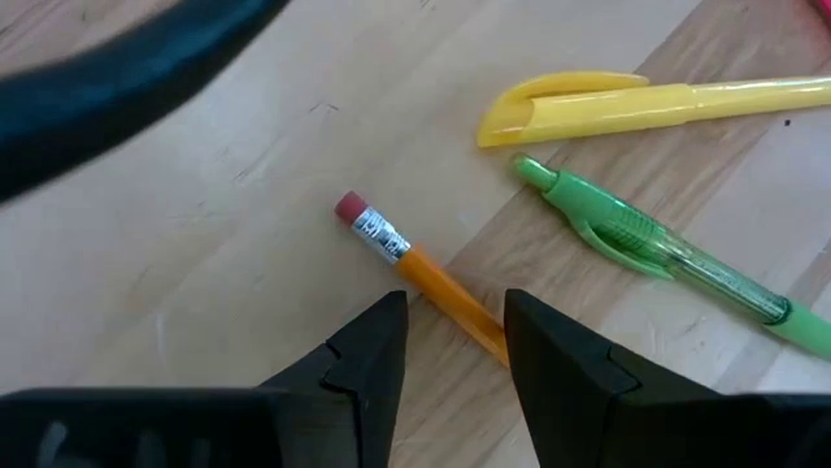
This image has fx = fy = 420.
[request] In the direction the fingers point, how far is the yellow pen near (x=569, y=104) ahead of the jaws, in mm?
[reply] About 12 mm along the axis.
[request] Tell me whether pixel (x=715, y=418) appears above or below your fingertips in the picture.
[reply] In the picture, pixel (x=715, y=418) is below the fingertips.
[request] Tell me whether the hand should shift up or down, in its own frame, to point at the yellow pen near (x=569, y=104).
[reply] Go up.
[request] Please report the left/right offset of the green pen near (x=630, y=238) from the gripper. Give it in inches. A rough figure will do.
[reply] 2 in to the right, roughly.
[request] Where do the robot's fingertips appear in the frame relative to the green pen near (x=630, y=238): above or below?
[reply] The robot's fingertips appear below the green pen near (x=630, y=238) in the frame.
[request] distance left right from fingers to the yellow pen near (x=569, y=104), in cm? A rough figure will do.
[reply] Best guess: 3 cm to the right.
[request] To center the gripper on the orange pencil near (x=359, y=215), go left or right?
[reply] It's left for the orange pencil near (x=359, y=215).
